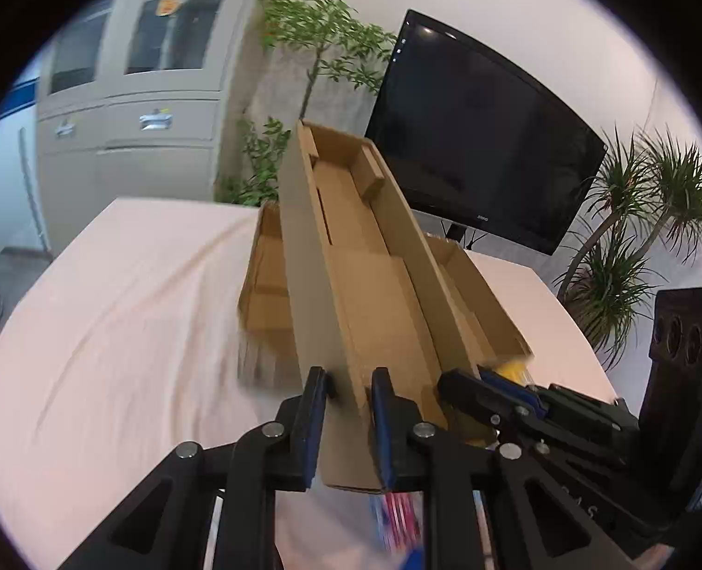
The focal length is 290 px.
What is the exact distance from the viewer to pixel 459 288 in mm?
598

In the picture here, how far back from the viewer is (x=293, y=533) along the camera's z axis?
0.201 meters

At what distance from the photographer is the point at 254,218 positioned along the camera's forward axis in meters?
0.642

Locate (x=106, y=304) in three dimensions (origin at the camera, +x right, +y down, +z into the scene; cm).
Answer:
(-39.1, 2.8, 33.0)

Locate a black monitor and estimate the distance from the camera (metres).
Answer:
(481, 131), 0.809 metres

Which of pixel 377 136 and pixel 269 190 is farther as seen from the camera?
pixel 269 190

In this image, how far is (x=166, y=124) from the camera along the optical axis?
0.601 m

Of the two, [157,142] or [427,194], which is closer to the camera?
[157,142]

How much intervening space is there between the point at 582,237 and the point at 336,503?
5.647 ft

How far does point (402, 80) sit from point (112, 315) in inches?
36.79

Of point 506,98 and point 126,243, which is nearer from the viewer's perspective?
point 126,243

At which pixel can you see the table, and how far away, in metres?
(115,303), 0.339 metres

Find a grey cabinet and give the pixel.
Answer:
(129, 117)

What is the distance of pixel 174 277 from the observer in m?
0.421

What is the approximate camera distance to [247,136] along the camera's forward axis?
940mm

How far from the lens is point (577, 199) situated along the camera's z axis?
975mm

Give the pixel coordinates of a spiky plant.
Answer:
[612, 276]

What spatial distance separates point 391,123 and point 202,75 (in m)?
0.592

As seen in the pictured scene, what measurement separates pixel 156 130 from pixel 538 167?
4.455ft

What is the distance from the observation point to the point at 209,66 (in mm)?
526

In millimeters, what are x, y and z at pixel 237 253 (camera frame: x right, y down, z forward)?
(-221, -63, 522)
